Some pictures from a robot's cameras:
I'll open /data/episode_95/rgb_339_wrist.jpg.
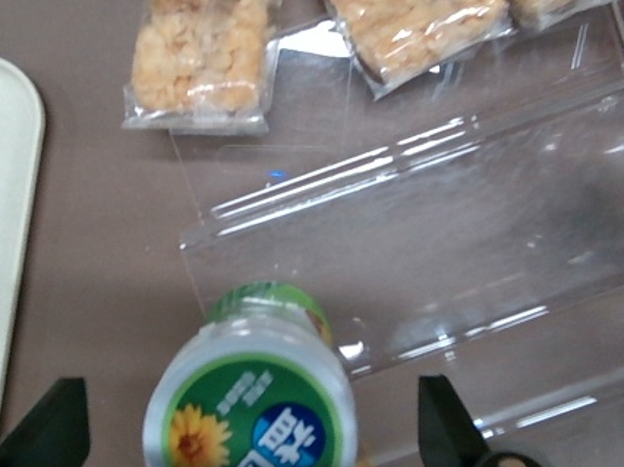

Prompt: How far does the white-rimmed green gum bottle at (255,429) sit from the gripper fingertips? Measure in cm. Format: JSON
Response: {"result_cm": 1.6}

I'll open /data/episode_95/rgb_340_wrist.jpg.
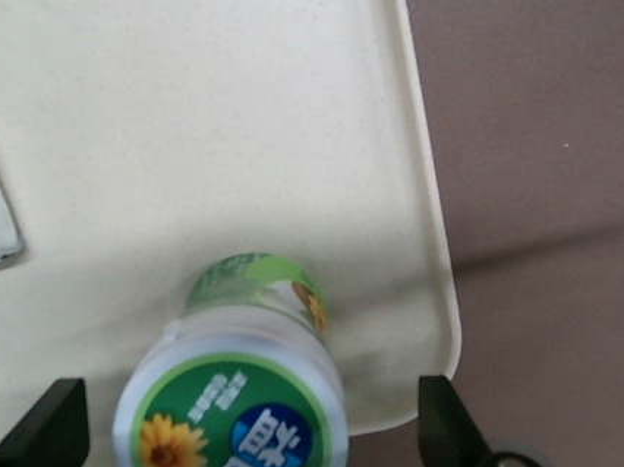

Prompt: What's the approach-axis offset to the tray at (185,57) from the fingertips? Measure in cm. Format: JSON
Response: {"result_cm": 5.6}

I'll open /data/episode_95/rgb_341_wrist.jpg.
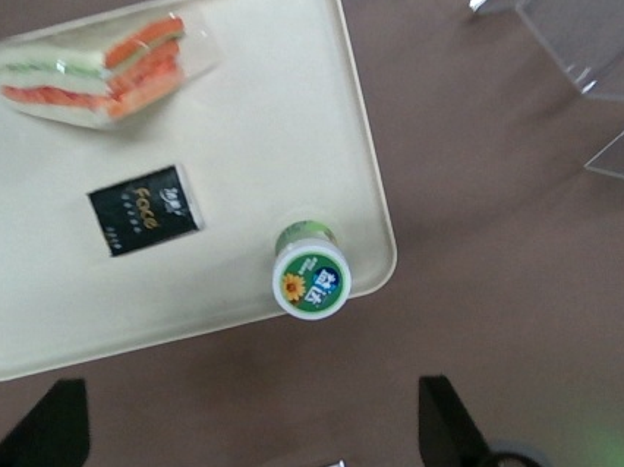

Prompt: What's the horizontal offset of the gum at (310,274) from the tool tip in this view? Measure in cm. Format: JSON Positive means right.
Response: {"right_cm": 2.1}

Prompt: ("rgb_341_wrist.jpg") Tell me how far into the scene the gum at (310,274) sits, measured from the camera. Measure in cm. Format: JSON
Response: {"result_cm": 38.8}

